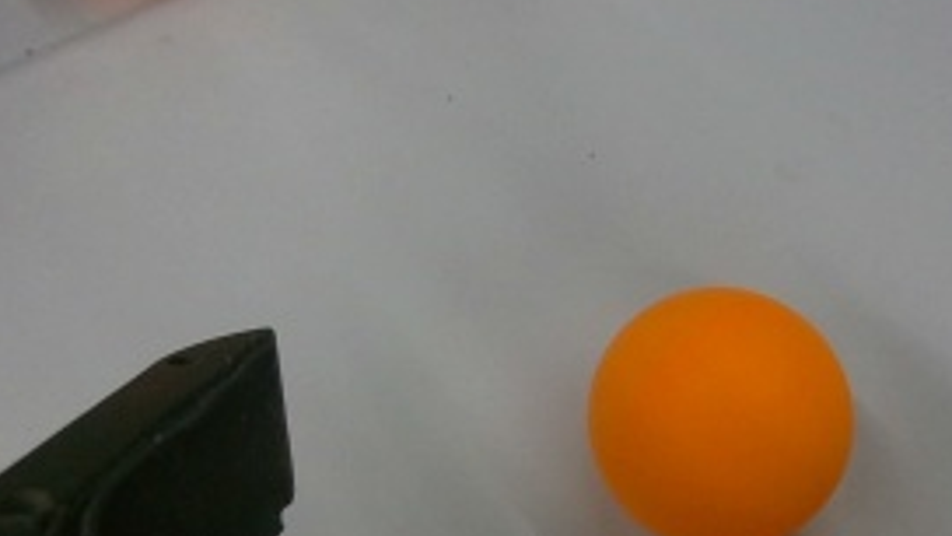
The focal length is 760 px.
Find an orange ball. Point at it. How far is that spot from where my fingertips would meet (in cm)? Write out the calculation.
Where the fingertips would meet: pixel (650, 351), depth ~ 11.2 cm
Orange ball: pixel (722, 404), depth ~ 10.1 cm
Forward = object depth - fingertip depth = 10.1 - 11.2 = -1.1 cm
Right of the fingertips ~ 0.9 cm
Down from the fingertips ~ 0.6 cm
Straight-line distance = sqrt(forward**2 + right**2 + down**2) = sqrt((-1.1)**2 + 0.9**2 + 0.6**2) = 1.5 cm
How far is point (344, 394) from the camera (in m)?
0.140
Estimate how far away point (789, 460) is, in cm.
10.1
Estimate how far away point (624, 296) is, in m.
0.152
